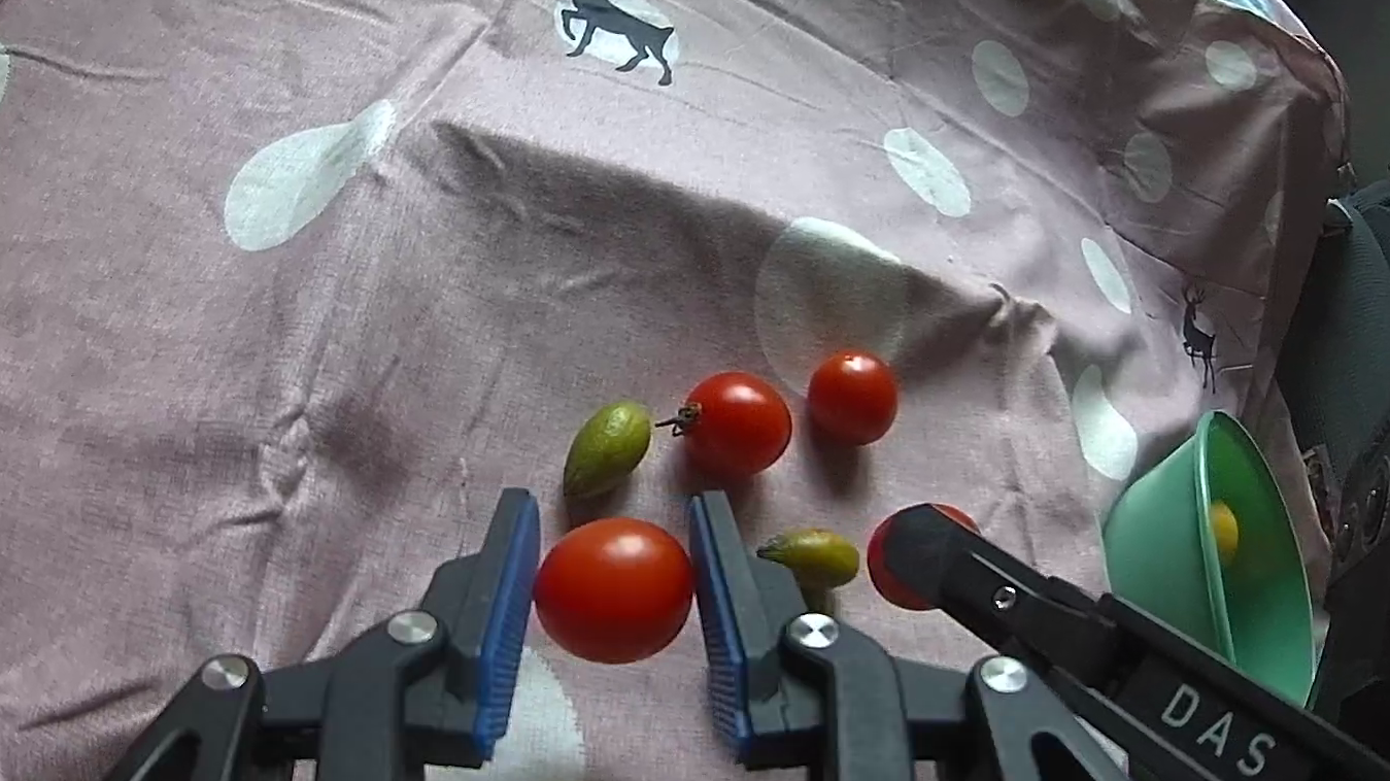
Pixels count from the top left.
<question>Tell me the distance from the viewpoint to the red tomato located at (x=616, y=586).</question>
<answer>10.1 cm.</answer>
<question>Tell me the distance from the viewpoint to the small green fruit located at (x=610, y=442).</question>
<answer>16.7 cm.</answer>
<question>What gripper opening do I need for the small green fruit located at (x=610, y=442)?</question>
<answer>1.8 cm.</answer>
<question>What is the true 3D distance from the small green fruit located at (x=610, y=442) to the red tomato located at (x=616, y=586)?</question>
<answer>6.7 cm.</answer>
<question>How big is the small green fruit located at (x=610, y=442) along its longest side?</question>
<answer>3.2 cm.</answer>
